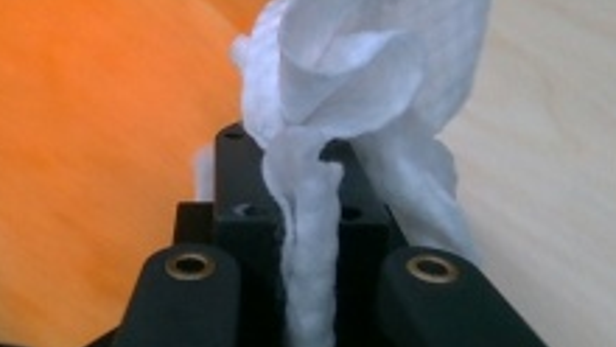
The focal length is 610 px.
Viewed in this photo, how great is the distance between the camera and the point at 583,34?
0.789 feet

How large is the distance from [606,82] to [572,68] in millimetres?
12

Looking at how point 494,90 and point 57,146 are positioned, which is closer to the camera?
point 57,146

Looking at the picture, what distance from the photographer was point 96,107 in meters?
0.120

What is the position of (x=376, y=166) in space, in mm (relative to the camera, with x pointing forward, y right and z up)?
(98, 10, 1)

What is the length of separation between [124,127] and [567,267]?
0.465ft

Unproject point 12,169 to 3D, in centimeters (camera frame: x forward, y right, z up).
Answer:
(12.0, -6.2, 0.1)

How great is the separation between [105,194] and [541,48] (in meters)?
0.189

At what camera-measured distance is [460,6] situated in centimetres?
9.8

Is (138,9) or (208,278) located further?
(138,9)

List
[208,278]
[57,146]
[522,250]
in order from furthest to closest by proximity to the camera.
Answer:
[522,250] > [57,146] > [208,278]

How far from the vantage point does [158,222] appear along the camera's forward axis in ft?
0.331

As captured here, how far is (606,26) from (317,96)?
0.627 feet

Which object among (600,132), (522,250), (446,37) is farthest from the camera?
(600,132)

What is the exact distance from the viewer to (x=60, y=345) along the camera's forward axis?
0.325ft

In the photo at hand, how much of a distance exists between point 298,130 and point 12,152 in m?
0.068

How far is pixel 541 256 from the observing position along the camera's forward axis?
19.4 cm

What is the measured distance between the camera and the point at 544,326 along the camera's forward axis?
183 millimetres

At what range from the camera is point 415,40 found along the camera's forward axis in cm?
9.5

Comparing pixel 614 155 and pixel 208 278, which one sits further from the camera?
pixel 614 155

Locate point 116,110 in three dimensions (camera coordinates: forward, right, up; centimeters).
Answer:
(10.9, -3.6, 1.2)

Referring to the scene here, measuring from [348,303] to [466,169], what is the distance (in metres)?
0.141

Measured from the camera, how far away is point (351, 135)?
9.5 centimetres
